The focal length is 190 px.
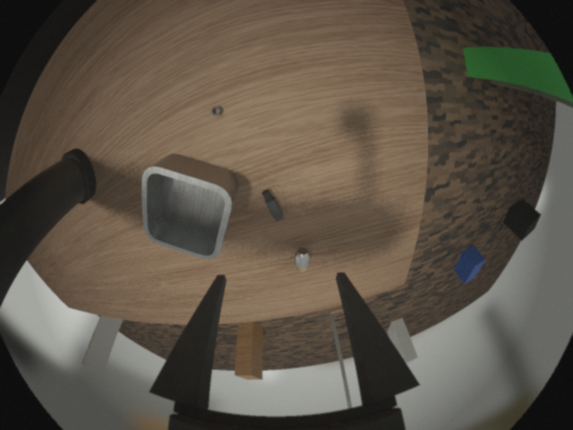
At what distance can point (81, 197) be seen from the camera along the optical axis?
168 millimetres

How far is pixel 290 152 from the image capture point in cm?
19.7

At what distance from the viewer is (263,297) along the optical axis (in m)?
0.339

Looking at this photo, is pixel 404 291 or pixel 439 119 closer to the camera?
pixel 439 119

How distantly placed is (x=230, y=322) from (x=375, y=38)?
56.4 centimetres

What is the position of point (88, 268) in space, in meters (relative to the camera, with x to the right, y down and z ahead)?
(-0.516, 0.139, 0.295)

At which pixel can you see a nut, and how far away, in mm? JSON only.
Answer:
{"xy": [219, 110], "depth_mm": 162}

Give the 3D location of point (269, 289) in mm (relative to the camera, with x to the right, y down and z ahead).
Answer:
(-31, 133, 324)

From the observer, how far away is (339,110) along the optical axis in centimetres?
17.3

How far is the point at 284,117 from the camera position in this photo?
0.577 ft

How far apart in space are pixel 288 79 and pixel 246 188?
12.8 cm

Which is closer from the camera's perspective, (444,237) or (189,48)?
(189,48)

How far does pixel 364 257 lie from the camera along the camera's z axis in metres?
0.294

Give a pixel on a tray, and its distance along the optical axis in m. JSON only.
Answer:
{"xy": [187, 204], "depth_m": 0.219}

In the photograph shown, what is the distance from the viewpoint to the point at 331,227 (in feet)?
0.834

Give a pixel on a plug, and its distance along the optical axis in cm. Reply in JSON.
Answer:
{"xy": [272, 205], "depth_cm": 21.9}

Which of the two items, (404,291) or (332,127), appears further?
(404,291)

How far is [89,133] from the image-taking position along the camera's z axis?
14.8 centimetres

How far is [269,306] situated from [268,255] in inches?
5.91

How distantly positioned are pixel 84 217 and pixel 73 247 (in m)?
0.167
